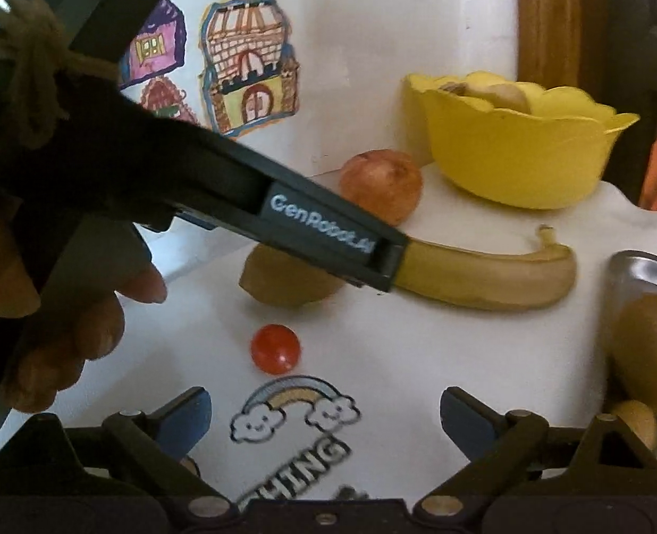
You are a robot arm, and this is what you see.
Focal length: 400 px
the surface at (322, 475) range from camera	0.142 m
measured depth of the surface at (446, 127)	0.300 m
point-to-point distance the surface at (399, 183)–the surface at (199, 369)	0.182 m
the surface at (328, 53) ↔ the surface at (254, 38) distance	0.071 m
